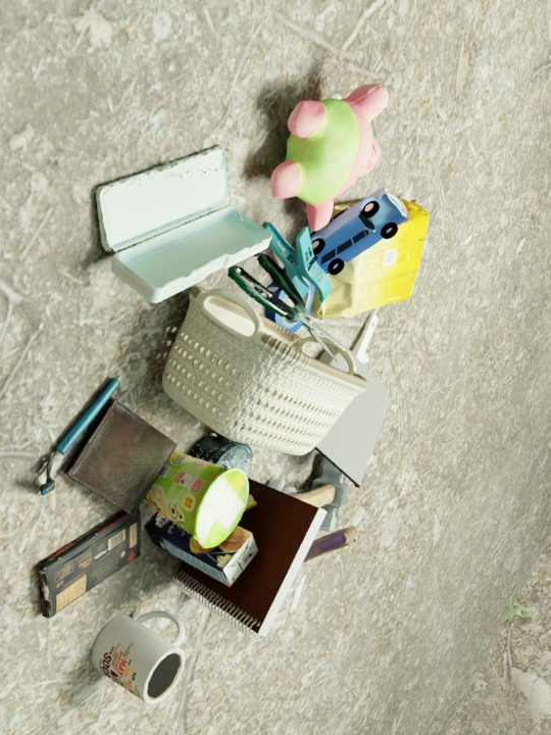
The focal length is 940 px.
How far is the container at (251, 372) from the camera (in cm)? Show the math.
Edge pixels: (180, 327), (331, 429)
Actual span ~ 21.5 cm
Span in the image = sqrt((331 - 180)**2 + (429 - 327)**2) = 182 px
Depth = focal length * actual span / span in the image = 940 * 21.5 / 182 = 111.0 cm
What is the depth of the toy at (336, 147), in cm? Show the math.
Edge pixels: (378, 83), (280, 198)
Actual span ~ 18.6 cm
Span in the image = sqrt((378 - 280)**2 + (198 - 83)**2) = 151 px
Depth = focal length * actual span / span in the image = 940 * 18.6 / 151 = 115.8 cm
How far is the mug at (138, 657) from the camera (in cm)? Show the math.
Edge pixels: (91, 657), (184, 657)
Actual span ~ 11.6 cm
Span in the image = 184 - 91 = 93 px
Depth = focal length * actual span / span in the image = 940 * 11.6 / 93 = 117.2 cm
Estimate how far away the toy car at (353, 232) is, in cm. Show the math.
Edge pixels: (316, 260), (402, 202)
Actual span ~ 13.3 cm
Span in the image = sqrt((402 - 316)**2 + (260 - 202)**2) = 104 px
Depth = focal length * actual span / span in the image = 940 * 13.3 / 104 = 120.2 cm
